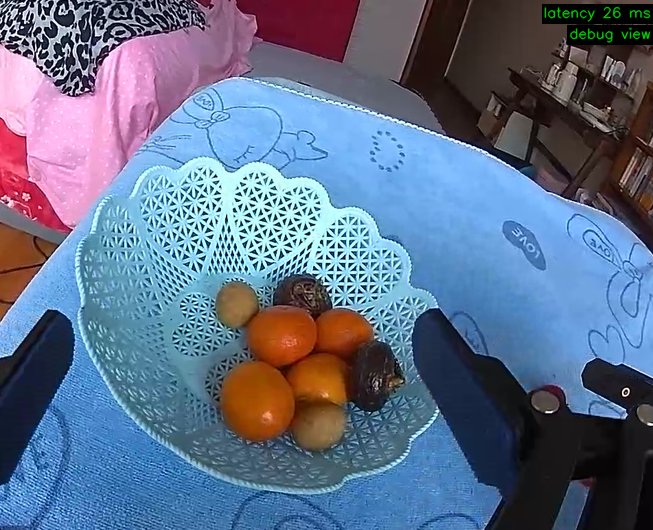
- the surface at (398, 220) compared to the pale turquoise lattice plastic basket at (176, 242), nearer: The pale turquoise lattice plastic basket at (176, 242).
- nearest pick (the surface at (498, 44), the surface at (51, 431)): The surface at (51, 431).
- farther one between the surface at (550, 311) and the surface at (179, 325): The surface at (550, 311).
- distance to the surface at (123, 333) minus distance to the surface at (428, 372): 9.1 cm.
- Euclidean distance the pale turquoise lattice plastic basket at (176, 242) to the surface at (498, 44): 464.6 cm.
